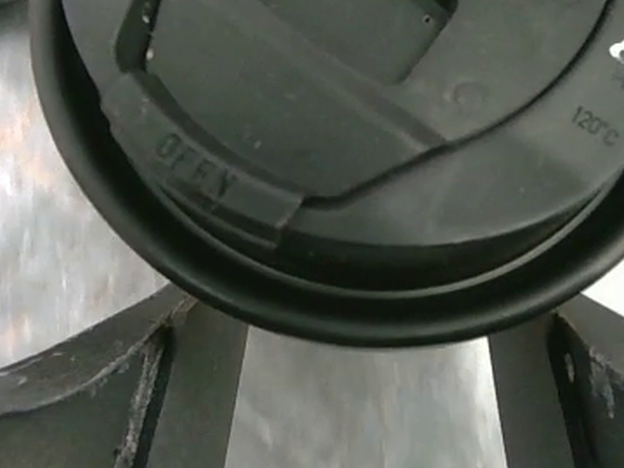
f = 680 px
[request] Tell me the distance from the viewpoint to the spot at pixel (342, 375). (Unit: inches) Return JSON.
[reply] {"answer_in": 6.6}
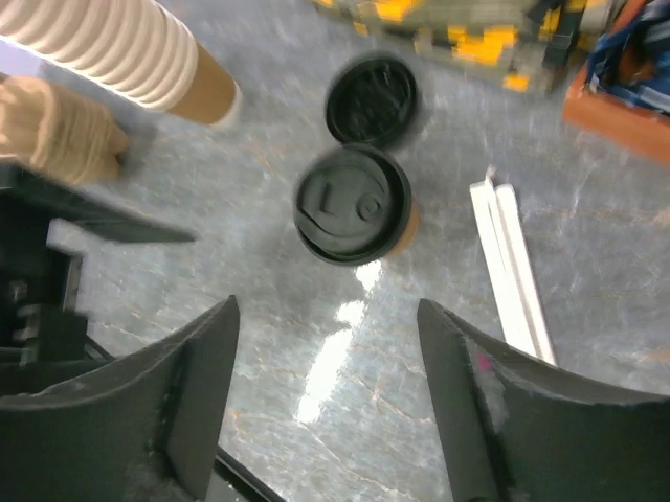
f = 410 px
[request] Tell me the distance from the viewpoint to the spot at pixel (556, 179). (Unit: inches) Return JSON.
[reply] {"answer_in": 12.7}
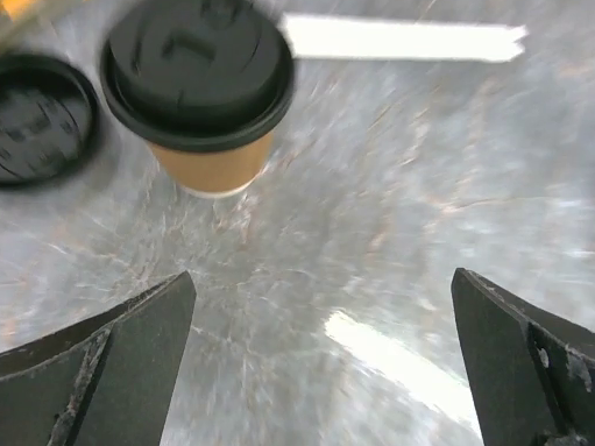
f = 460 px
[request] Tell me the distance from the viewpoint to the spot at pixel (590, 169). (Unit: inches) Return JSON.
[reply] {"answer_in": 12.7}
